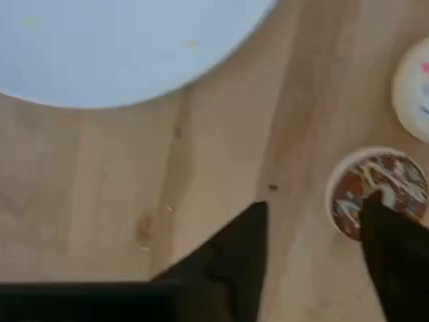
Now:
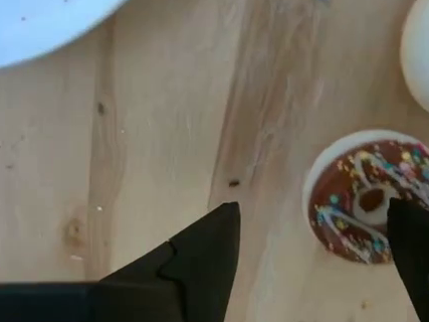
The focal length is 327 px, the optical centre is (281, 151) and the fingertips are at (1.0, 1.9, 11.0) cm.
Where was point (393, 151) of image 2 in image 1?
[389, 161]
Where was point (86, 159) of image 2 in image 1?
[163, 170]
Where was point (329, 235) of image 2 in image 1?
[346, 223]
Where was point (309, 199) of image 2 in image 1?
[331, 196]
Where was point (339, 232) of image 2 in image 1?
[353, 220]
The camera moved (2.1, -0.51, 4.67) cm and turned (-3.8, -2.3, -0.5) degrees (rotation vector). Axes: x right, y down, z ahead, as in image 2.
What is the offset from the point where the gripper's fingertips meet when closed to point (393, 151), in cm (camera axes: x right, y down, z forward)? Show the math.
Same point in image 1: (389, 161)
Lens distortion: small, but the shift is too small to rely on once the turn is undone
Depth by eye ≈ 10.1 cm
Right of the camera = (x - centre x) * depth / focal length = (393 - 281) * 10.1 / 327 = 3.5 cm
Down from the camera = (y - centre y) * depth / focal length = (151 - 151) * 10.1 / 327 = 0.0 cm
From the fingertips = (right, down, depth) - fingertips = (3.5, 0.0, 10.1) - (1.0, 1.9, 11.0) = (2.5, -1.9, -0.9) cm
Would the fingertips close on that exact spot? no
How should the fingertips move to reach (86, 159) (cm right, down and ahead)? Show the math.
Same point in image 1: (163, 170)
Lens distortion: small
With the camera's turn undone = (163, 170) rotated by (3.8, 2.3, 0.5) degrees = (178, 147)
Parallax in x = 178 - 86 = 92 px
Pixels from centre = 178 - 281 = -103 px
Depth = (focal length * move right - pixels from centre * move ahead) / parallax = (327 * 2.1 - (-103) * 4.67) / 92 = (686.7 - (-481.01)) / 92 = 1167.71 / 92 = 12.7 cm
Right of the camera = (x - centre x) * depth / focal length = (86 - 281) * 12.7 / 327 = -7.6 cm
Down from the camera = (y - centre y) * depth / focal length = (159 - 151) * 12.7 / 327 = 0.3 cm
From the fingertips = (right, down, depth) - fingertips = (-7.6, 0.3, 12.7) - (1.0, 1.9, 11.0) = (-8.6, -1.6, 1.7) cm
Would the fingertips close on that exact spot? no
